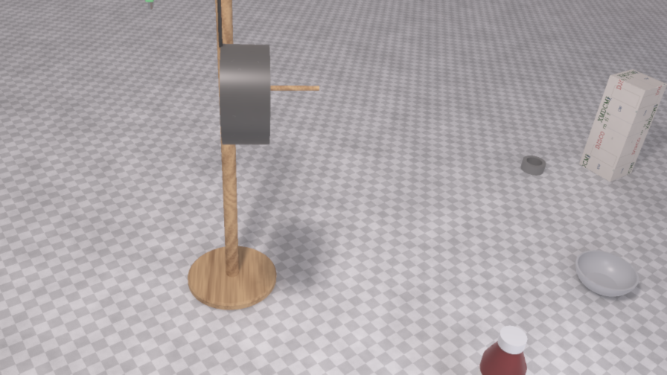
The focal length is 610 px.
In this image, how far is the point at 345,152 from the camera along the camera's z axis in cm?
127.2

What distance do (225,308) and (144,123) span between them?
0.595m

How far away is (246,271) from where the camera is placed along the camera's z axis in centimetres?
93.4

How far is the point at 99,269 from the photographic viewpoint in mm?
935

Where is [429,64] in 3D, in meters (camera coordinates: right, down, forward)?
(0.266, -0.343, 1.699)

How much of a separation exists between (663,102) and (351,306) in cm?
115.3

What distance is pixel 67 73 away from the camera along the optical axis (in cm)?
149.4

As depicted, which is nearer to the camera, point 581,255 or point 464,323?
point 464,323

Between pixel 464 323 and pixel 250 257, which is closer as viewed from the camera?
pixel 464 323

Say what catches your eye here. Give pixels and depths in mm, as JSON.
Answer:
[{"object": "bowl", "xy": [606, 273], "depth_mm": 1001}, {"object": "box", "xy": [621, 123], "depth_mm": 1190}]

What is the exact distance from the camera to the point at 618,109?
3.897 ft

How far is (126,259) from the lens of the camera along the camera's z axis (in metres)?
0.958

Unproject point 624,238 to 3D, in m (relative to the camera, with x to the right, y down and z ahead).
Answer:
(0.520, 0.091, 1.093)

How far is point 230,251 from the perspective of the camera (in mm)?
893

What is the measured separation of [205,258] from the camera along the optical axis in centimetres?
95.1

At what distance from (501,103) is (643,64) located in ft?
1.964

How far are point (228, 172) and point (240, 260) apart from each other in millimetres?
192

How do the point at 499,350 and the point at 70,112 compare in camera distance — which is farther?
the point at 70,112
